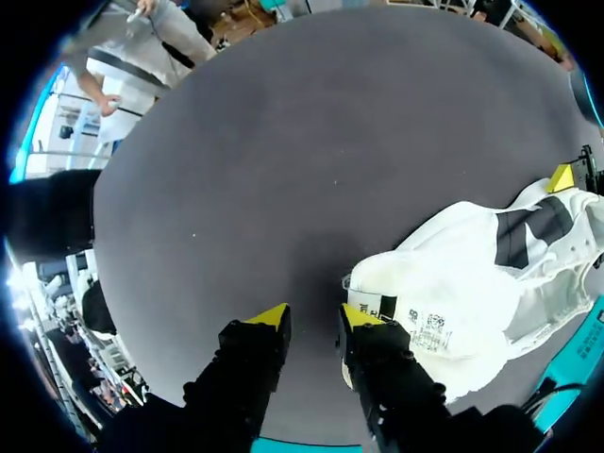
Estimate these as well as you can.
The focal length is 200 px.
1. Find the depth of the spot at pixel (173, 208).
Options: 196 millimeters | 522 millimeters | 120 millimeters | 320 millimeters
196 millimeters
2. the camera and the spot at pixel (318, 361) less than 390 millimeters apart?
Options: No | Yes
Yes
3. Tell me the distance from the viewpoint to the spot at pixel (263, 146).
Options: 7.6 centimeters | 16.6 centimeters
16.6 centimeters
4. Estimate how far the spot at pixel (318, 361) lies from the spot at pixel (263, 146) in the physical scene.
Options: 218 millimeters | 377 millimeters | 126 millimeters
218 millimeters
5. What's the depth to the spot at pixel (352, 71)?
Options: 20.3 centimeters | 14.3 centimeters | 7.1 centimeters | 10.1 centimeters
14.3 centimeters
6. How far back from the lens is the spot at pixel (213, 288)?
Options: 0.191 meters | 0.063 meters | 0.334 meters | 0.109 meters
0.191 meters
